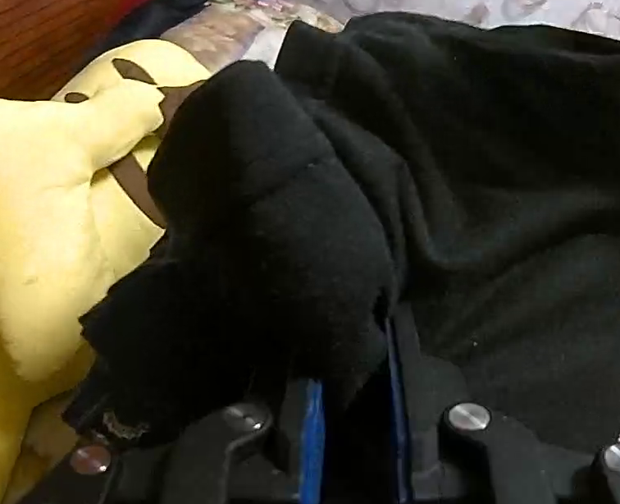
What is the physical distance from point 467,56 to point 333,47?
4.7 cm

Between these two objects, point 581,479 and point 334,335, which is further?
point 334,335

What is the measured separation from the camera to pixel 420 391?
8.6cm

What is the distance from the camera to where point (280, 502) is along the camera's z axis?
0.224 feet

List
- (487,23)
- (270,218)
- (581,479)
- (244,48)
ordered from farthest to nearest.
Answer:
1. (487,23)
2. (244,48)
3. (270,218)
4. (581,479)

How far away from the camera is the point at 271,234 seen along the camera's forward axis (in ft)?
0.310

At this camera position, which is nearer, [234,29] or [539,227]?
[539,227]

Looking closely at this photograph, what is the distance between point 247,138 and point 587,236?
0.394ft

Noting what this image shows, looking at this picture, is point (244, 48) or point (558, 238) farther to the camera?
point (244, 48)

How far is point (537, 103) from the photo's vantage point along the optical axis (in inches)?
6.08

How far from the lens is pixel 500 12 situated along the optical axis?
1.774 metres

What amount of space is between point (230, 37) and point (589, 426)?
986mm

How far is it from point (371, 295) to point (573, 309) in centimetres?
7.9

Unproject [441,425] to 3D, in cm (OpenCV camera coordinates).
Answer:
(2.1, 2.9, 7.7)

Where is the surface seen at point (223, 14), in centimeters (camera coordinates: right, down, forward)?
(-19.9, -51.1, 100.4)

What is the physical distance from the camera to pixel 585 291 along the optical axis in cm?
14.2

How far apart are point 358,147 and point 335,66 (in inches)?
1.31

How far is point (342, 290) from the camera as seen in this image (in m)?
0.097

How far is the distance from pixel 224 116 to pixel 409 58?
0.288 feet

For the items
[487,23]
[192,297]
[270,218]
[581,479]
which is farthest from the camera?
[487,23]

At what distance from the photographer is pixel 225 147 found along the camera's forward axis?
9.5 cm

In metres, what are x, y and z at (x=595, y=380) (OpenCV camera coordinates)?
(0.084, 0.041, 0.130)

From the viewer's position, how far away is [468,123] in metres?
0.156
